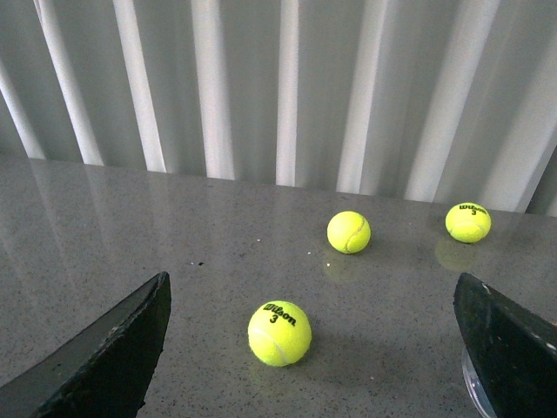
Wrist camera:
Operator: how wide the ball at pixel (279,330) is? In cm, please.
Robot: 6.7 cm.
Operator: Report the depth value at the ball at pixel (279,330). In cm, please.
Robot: 35.4 cm.
